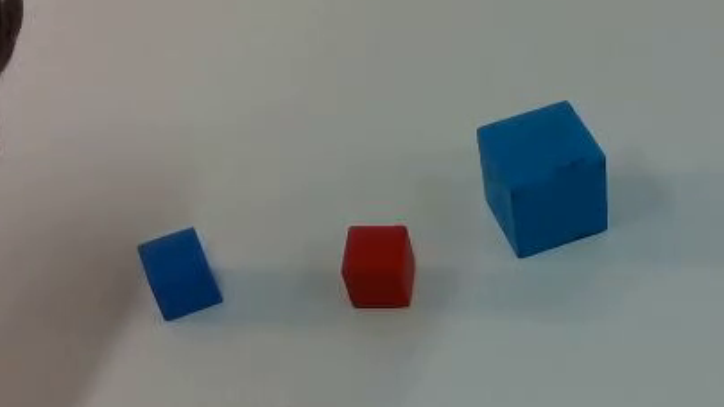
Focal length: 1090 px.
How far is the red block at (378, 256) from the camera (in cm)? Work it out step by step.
True size ≈ 4.0 cm
Edges: (378, 226), (378, 309)
Apparent size = 309 - 226 = 83 px
Depth = focal length · true size / apparent size = 1090 · 4.0 / 83 = 52.5 cm
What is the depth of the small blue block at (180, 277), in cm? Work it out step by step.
True size ≈ 4.0 cm
Edges: (165, 236), (194, 312)
Apparent size = √((194 - 165)² + (312 - 236)²) = 81 px
Depth = focal length · true size / apparent size = 1090 · 4.0 / 81 = 53.8 cm
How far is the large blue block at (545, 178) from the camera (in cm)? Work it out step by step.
True size ≈ 6.7 cm
Edges: (524, 114), (566, 243)
Apparent size = √((566 - 524)² + (243 - 114)²) = 136 px
Depth = focal length · true size / apparent size = 1090 · 6.7 / 136 = 53.7 cm
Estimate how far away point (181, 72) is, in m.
0.673
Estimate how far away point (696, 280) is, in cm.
52.6
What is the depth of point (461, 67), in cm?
65.5
